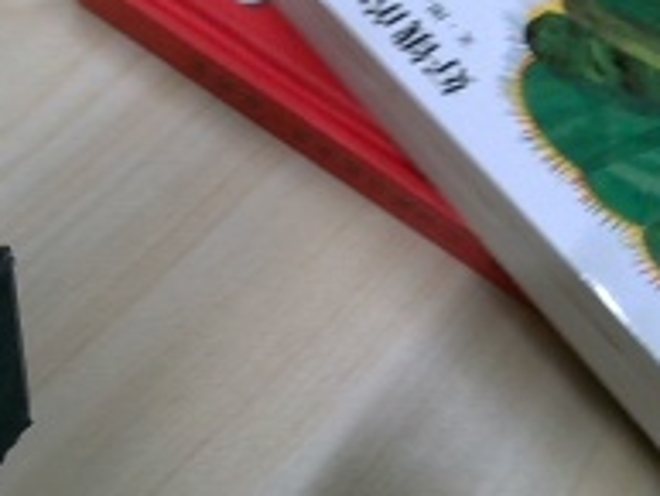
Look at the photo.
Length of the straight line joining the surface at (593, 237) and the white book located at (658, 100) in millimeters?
about 39 mm

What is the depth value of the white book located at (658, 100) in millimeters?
about 153 mm

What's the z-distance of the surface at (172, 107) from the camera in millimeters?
about 145 mm

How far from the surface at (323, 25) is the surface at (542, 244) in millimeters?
about 59 mm

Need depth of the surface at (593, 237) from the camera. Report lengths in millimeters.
about 135 mm

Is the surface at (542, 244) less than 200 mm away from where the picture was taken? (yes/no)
yes

